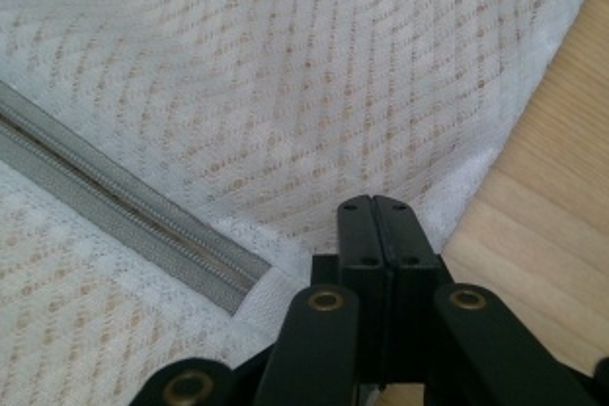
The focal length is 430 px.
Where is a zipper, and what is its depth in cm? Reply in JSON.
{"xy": [118, 209], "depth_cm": 11.9}
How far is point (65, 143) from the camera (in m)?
0.124
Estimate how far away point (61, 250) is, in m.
0.112
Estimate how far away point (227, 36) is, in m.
0.139
